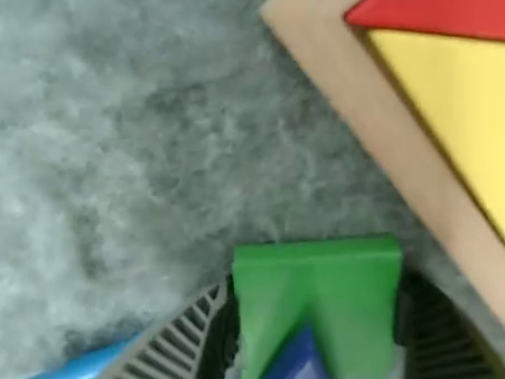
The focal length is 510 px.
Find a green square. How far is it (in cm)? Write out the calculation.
Pixel: (324, 316)
Edge pixels: (240, 319), (394, 307)
Size in pixels = √((394 - 240)² + (319 - 307)²) = 154 px
Actual size ≈ 3.4 cm
Depth = focal length × actual size / size in pixels = 510 × 3.4 / 154 = 11.3 cm
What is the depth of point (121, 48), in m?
0.095
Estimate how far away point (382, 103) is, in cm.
8.9
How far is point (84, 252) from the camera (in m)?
0.113
